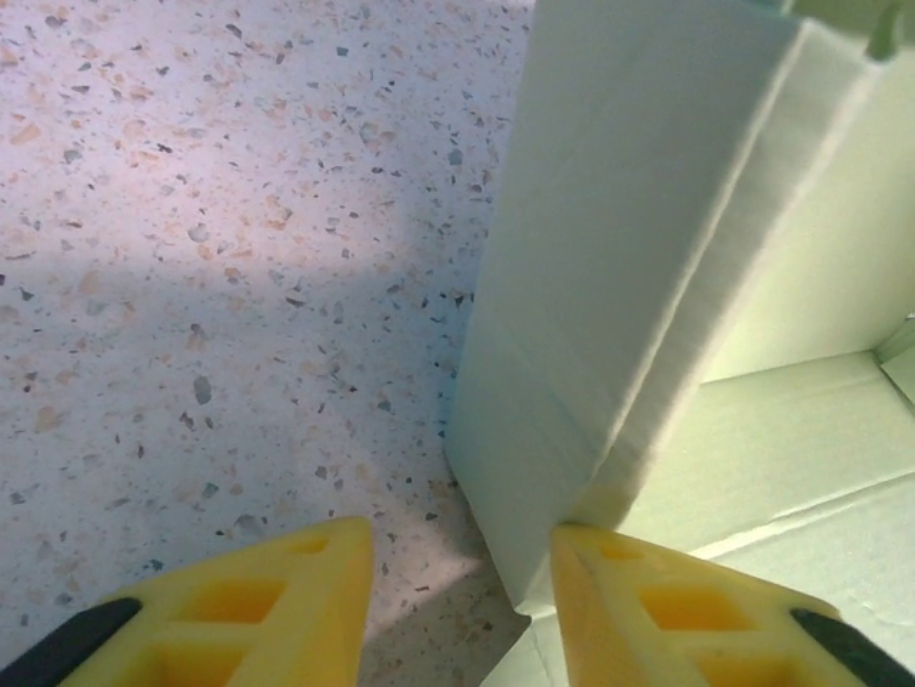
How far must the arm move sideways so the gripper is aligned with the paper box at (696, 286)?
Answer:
For the paper box at (696, 286): 26 mm to the right.
